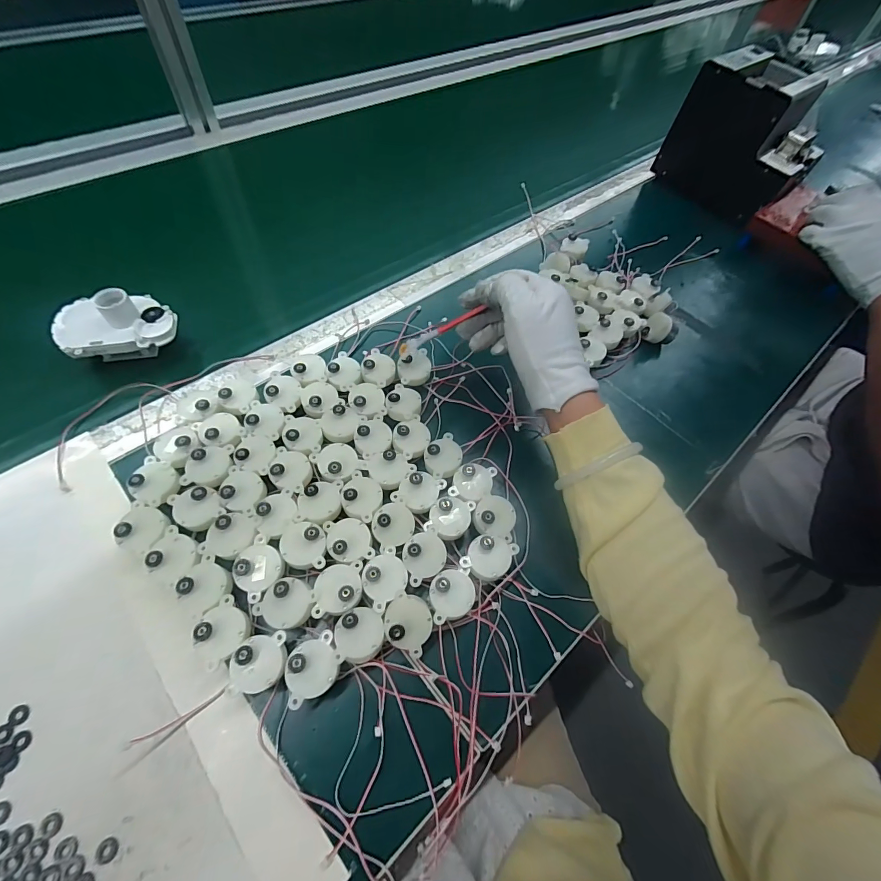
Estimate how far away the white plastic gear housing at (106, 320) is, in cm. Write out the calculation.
Endpoints: (51, 325), (178, 325)
True size ≈ 12.2 cm
Size in pixels = 178 − 51 = 127 px
Focal length ≈ 400 px
Depth = focal length × true size / size in pixels = 400 × 12.2 / 127 = 38.4 cm
